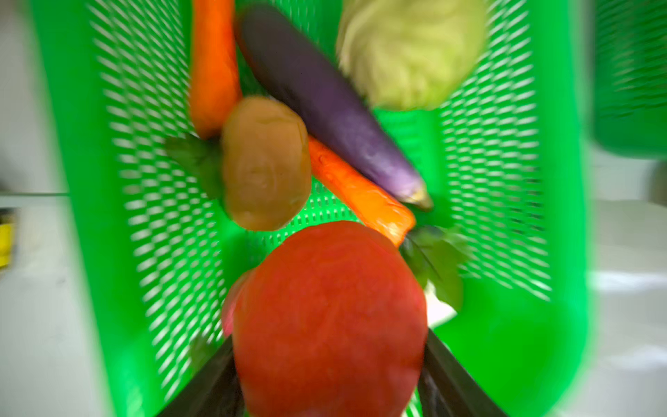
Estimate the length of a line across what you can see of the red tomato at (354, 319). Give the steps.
True span ≈ 6.0 cm
Edge pixels: (234, 319), (426, 319)
Apparent span = 426 − 234 = 192 px
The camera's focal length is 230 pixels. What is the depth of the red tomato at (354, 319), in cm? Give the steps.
Depth = focal length × true span / apparent span = 230 × 6.0 / 192 = 7.2 cm
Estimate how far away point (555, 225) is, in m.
0.142
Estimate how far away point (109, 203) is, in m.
0.110
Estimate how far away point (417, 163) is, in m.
0.220
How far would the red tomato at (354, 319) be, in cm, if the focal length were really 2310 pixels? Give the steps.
Depth = focal length × true span / apparent span = 2310 × 6.0 / 192 = 72.2 cm
